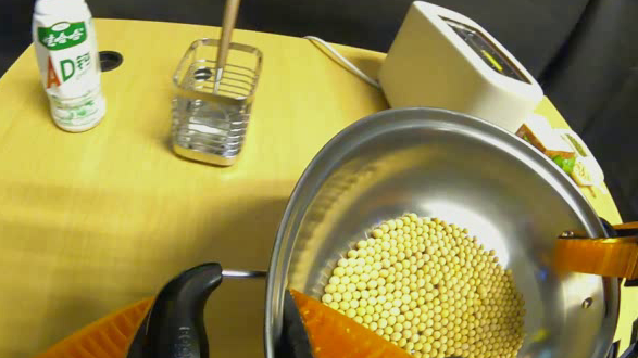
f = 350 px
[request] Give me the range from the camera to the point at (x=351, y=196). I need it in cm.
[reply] Around 21.0cm
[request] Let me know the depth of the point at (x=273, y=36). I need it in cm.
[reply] Around 58.2cm
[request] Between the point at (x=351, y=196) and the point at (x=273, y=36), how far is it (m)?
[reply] Around 0.487m
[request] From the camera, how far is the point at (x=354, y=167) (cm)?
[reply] Around 19.7cm
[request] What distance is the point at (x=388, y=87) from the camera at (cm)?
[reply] Around 53.3cm
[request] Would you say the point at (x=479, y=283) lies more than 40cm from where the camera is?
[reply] Nope
